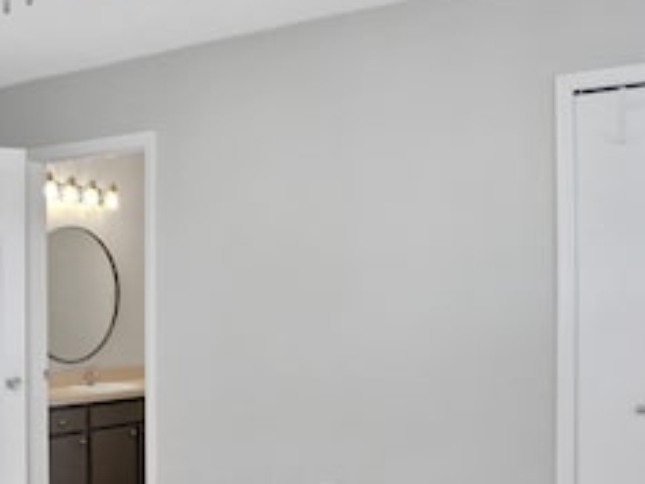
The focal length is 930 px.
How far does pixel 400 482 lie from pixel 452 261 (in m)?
0.91

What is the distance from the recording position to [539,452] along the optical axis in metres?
3.45

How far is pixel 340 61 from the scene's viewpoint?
156 inches

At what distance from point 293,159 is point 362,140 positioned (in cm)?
33

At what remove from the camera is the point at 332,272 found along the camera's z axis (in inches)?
155

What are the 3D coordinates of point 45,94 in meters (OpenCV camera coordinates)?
(-1.46, -0.77, 4.83)

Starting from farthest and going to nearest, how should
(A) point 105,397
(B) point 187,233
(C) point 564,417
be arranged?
1. (A) point 105,397
2. (B) point 187,233
3. (C) point 564,417

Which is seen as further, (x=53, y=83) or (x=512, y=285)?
(x=53, y=83)

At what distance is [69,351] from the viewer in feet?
20.0

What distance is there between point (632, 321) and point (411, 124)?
3.72 feet

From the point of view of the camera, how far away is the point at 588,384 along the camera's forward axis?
3.40 metres

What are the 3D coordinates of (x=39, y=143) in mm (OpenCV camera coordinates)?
(-1492, -512, 4803)

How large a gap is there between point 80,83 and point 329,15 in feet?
4.75

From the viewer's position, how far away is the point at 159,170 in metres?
4.38

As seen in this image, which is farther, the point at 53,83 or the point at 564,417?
the point at 53,83

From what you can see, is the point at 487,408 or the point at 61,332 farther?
the point at 61,332

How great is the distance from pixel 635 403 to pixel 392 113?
145cm

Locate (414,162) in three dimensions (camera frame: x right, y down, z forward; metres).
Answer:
(0.35, -0.31, 3.78)

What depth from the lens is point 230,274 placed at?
13.7ft

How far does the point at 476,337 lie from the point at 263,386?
3.28 feet

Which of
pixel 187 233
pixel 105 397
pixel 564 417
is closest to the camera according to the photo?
pixel 564 417

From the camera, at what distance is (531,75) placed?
3.58m

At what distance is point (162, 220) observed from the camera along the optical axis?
4.36 metres
